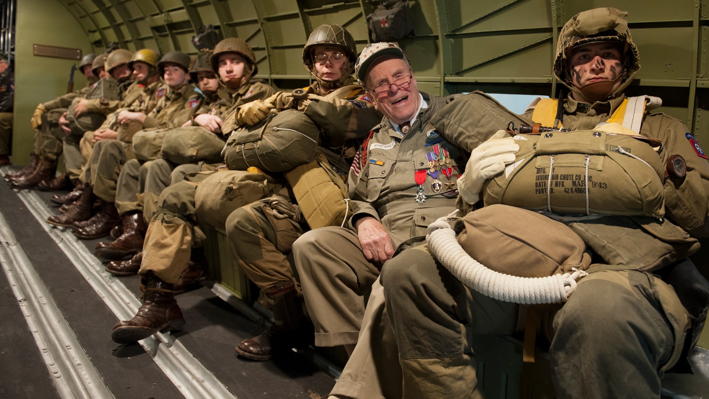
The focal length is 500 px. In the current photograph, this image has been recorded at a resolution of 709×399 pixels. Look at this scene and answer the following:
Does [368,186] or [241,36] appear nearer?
[368,186]

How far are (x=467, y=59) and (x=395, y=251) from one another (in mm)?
2280

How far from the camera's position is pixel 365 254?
87.5 inches

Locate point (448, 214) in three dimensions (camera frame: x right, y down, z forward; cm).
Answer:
(39, 6, 209)

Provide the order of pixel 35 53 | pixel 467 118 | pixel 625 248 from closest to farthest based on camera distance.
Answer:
1. pixel 625 248
2. pixel 467 118
3. pixel 35 53

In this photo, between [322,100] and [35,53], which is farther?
[35,53]

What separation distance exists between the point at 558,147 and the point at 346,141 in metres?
1.68

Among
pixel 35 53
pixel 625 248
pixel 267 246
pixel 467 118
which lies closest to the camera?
pixel 625 248

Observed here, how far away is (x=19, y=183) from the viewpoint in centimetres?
677

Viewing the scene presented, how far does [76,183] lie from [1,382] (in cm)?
436

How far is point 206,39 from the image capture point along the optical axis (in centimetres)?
632

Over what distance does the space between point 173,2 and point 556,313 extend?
721 cm

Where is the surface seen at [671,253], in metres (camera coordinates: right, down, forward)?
(0.97, 0.16, 1.52)

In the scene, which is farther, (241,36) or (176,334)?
(241,36)

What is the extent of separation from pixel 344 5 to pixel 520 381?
12.9 ft

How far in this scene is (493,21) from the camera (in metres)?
3.50

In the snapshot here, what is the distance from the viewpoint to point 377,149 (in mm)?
2446

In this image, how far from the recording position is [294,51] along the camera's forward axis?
5648 millimetres

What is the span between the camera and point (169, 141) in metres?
3.80

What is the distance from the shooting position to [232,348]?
2.81 m

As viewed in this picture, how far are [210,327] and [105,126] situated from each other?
3427 mm

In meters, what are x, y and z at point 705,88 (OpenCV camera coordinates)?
(1.73, -0.55, 2.43)

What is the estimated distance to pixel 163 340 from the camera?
9.37 feet
